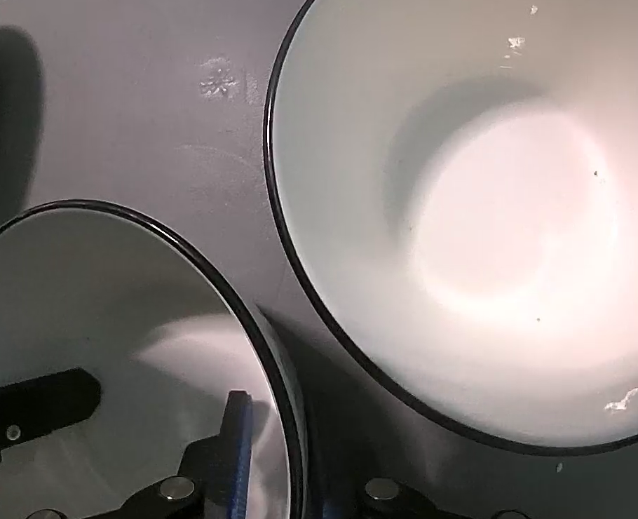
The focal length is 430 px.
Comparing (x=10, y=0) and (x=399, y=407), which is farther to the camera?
(x=10, y=0)

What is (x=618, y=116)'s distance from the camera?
9.5 cm

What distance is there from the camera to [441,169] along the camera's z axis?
11.9 cm

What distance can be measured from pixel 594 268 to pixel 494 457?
0.064 metres

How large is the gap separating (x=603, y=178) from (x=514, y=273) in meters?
0.041

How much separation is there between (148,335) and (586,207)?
0.139 metres

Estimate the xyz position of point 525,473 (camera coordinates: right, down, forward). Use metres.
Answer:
(0.067, 0.065, 0.114)

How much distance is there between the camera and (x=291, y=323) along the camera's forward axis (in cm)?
13.1

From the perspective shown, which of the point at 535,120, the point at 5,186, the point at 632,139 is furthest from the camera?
the point at 5,186

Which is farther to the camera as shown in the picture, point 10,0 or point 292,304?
point 10,0

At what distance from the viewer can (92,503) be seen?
12.2cm

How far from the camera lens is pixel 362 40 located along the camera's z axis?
8.9cm

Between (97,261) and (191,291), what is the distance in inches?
1.16

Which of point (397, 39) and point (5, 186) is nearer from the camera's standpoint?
point (397, 39)

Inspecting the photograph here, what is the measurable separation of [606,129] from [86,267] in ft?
0.500

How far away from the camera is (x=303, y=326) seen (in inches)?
5.14

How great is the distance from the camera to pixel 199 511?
67 millimetres

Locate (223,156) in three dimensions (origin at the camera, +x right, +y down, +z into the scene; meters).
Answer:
(-0.031, -0.035, 0.140)

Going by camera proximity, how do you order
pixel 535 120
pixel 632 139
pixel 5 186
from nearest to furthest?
1. pixel 632 139
2. pixel 535 120
3. pixel 5 186

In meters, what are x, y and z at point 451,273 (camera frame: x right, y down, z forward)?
(0.036, 0.003, 0.116)

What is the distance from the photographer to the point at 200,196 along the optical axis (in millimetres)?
140

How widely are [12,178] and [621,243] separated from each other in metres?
0.230

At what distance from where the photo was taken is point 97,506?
0.122 metres
